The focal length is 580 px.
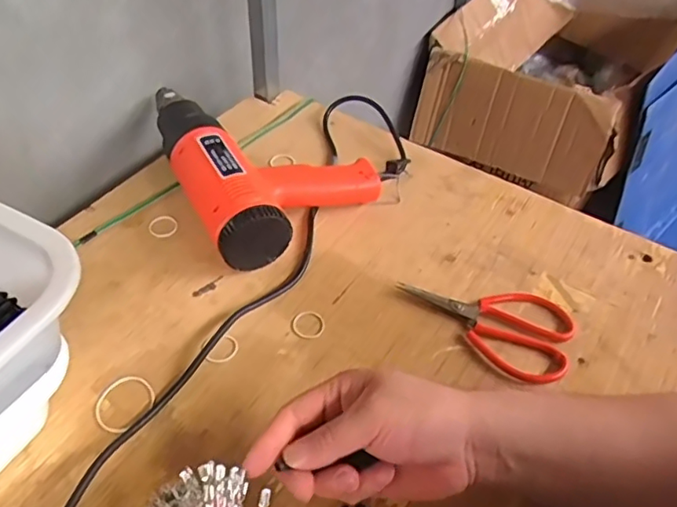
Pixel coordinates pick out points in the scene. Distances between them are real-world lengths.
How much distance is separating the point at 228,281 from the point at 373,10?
909 mm

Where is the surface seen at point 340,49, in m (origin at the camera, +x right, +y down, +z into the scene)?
(0.004, -0.424, 1.214)

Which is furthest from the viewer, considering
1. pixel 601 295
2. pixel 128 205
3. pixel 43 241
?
pixel 128 205

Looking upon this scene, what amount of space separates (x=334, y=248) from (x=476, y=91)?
0.920 metres

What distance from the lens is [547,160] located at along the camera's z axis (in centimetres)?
132.6

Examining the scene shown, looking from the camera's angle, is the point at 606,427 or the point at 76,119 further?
the point at 76,119

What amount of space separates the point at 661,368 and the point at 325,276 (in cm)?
31.0

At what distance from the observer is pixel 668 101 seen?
4.218 feet

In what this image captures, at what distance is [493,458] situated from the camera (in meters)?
0.375

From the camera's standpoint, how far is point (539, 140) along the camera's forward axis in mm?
1328

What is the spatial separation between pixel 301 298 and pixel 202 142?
18.9cm

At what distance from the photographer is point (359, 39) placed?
1.243 metres

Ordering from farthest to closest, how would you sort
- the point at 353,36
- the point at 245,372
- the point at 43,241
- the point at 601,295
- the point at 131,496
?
the point at 353,36 > the point at 601,295 > the point at 245,372 > the point at 131,496 > the point at 43,241

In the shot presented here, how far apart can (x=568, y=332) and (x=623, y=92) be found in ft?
3.112

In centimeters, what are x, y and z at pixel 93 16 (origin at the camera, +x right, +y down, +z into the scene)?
(-26.1, -25.2, 62.2)

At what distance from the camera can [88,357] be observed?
494mm

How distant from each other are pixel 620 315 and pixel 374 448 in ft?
1.017

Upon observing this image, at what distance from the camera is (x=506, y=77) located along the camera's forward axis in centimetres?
130.3

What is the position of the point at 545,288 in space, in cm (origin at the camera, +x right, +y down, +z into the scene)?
(20.1, 3.4, 56.7)

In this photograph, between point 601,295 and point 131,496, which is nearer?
point 131,496

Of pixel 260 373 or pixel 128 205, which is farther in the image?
pixel 128 205

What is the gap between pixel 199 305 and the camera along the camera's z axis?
0.539 meters

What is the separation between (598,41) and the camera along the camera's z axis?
1890 mm
